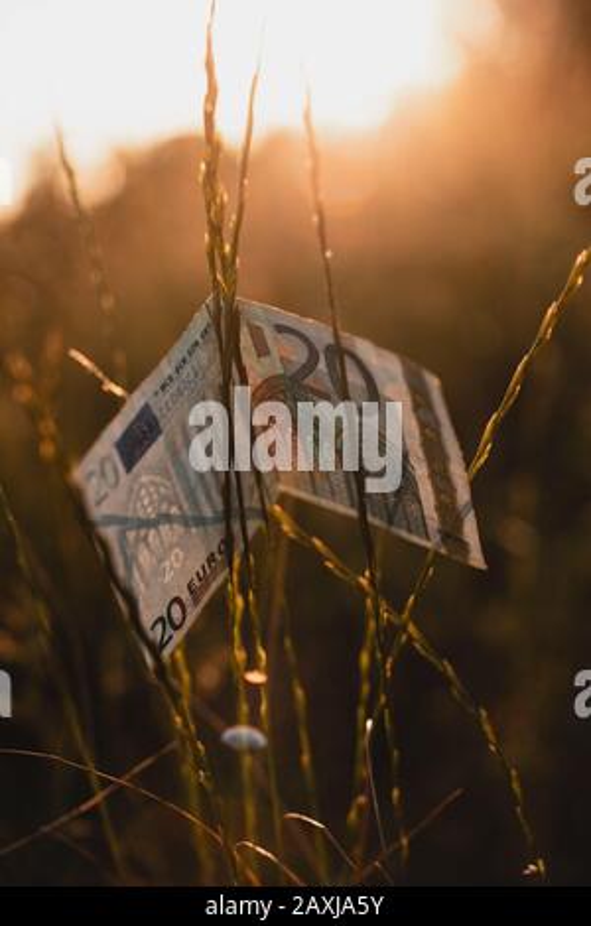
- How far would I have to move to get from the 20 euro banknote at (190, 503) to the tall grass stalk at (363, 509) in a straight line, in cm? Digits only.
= 6.5
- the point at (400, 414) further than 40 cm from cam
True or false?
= true
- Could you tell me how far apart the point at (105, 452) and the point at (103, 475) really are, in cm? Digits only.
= 0.7
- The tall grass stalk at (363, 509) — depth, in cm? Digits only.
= 49.2
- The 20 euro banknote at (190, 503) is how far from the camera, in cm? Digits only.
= 53.0
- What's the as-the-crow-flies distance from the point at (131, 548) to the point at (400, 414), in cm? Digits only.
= 9.9
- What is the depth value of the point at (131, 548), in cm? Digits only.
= 51.3
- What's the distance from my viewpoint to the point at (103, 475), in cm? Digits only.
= 50.5
